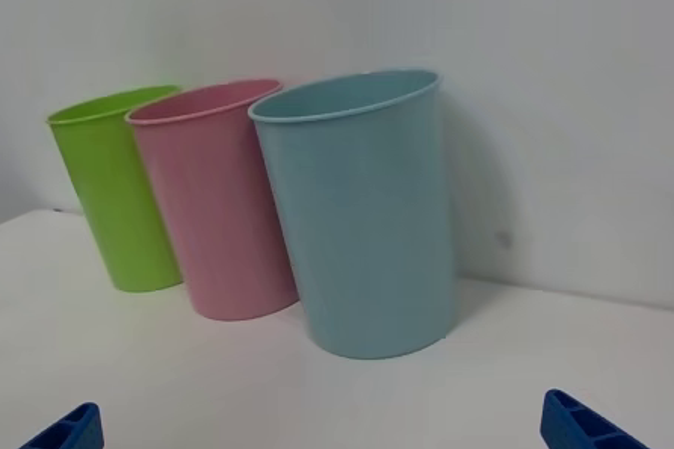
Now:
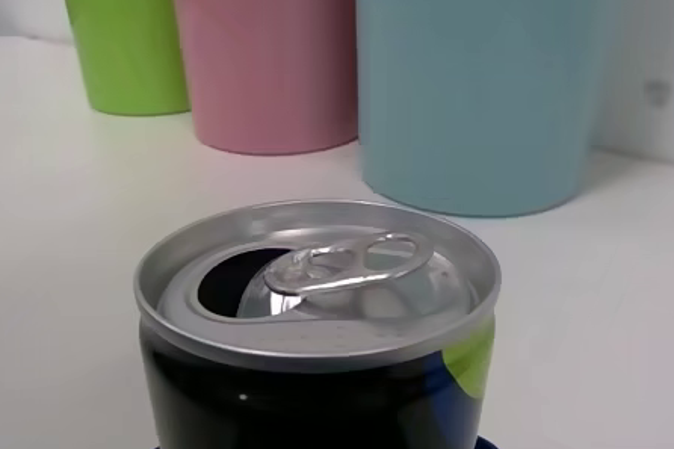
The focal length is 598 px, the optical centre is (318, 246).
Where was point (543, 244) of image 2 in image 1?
[423, 373]
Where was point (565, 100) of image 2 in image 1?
[420, 279]
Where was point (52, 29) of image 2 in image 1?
[71, 206]
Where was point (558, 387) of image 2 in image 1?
out of view
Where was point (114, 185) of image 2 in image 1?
[139, 361]
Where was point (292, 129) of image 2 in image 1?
[257, 299]
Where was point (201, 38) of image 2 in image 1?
[185, 249]
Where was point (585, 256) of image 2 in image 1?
[448, 379]
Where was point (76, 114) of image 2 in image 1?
[102, 293]
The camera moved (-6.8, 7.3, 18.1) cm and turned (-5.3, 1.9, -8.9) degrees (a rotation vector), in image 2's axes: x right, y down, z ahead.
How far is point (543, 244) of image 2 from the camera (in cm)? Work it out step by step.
In image 1: (423, 373)
Lens distortion: small
Without the rotation = (423, 373) rotated by (5.3, -1.9, 8.9) degrees = (385, 329)
Shift in x = 385 - 543 = -158 px
Pixels from centre = 385 - 318 = 67 px
Depth = (focal length * move right - pixels from centre * move ahead) / shift = (598 * (-6.8) - 67 * 18.1) / (-158) = (-4066.4 - 1212.7) / (-158) = -5279.1 / (-158) = 33.4 cm
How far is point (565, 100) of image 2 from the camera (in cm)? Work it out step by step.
In image 1: (420, 279)
Lens distortion: small
Without the rotation = (420, 279) rotated by (5.3, -1.9, 8.9) degrees = (398, 238)
Shift in x = 398 - 565 = -167 px
Pixels from centre = 398 - 318 = 80 px
Depth = (focal length * move right - pixels from centre * move ahead) / shift = (598 * (-6.8) - 80 * 18.1) / (-167) = (-4066.4 - 1448) / (-167) = -5514.4 / (-167) = 33.0 cm
